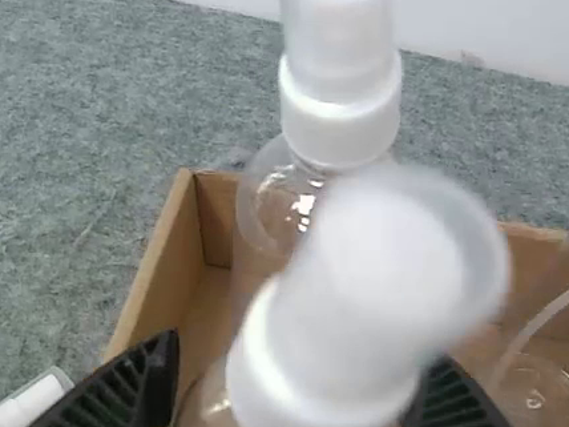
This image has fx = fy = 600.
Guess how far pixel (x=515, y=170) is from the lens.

28.9 cm.

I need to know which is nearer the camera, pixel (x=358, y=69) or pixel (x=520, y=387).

Pixel (x=358, y=69).

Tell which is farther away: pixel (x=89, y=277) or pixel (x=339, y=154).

Pixel (x=89, y=277).

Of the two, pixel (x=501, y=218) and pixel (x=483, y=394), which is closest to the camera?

Pixel (x=483, y=394).

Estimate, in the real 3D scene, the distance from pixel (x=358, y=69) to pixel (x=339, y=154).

1.9 cm.

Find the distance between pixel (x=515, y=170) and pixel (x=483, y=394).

20.5 cm.

